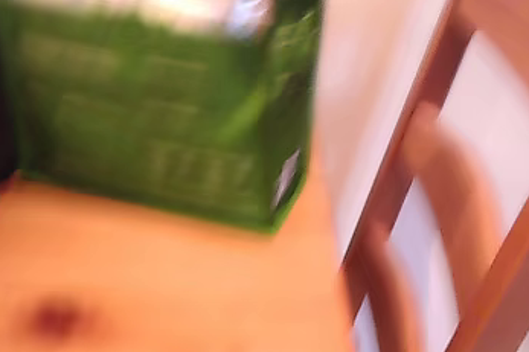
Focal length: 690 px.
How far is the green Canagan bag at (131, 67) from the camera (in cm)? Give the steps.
Actual size ≈ 19.1 cm
Opposite edges: (0, 67), (316, 67)
Apparent size = 316 - 0 = 316 px
Distance from the camera = focal length * actual size / apparent size = 690 * 19.1 / 316 = 41.7 cm
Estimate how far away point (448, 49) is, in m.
0.573
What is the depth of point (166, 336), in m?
0.366
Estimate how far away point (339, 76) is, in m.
0.732
